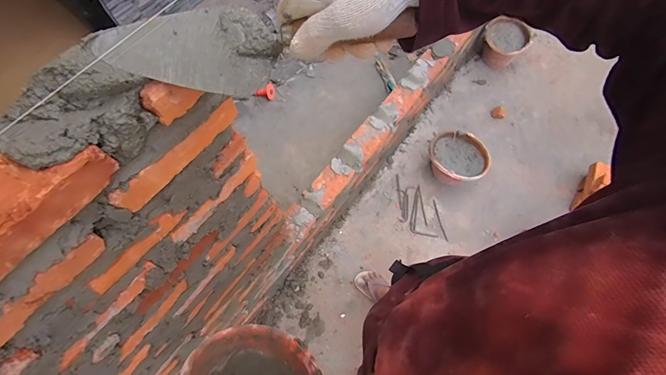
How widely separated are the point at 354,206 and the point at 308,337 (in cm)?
57.0

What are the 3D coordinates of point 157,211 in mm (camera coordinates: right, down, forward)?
(-239, 33, 455)

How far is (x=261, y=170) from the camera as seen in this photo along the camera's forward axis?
1.559 meters

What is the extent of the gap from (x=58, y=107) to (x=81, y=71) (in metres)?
0.044

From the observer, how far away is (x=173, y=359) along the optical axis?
81.7 centimetres

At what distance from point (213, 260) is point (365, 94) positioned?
130.6 centimetres

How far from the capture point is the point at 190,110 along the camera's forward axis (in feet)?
1.312

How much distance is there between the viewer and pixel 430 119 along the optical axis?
168.3cm

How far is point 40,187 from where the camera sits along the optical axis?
0.306m

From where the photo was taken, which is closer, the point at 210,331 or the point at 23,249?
the point at 23,249

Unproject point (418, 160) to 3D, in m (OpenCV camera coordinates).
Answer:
(0.406, -0.126, 1.573)

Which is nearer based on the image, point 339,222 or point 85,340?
point 85,340

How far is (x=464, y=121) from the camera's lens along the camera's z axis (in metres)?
1.703

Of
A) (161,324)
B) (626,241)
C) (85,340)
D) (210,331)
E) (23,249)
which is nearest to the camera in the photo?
(626,241)

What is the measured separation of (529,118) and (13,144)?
6.127 feet

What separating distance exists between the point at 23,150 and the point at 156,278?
0.978 feet

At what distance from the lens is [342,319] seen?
4.350 feet

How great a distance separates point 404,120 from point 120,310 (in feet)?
4.448

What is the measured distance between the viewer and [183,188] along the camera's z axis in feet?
1.550

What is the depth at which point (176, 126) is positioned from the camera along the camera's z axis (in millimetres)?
398

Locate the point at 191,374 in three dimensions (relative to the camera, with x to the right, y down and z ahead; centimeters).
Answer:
(-25.1, 33.2, 59.1)

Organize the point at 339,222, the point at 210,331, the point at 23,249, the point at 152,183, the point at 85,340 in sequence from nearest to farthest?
the point at 23,249, the point at 152,183, the point at 85,340, the point at 210,331, the point at 339,222

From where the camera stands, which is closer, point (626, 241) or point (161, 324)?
point (626, 241)
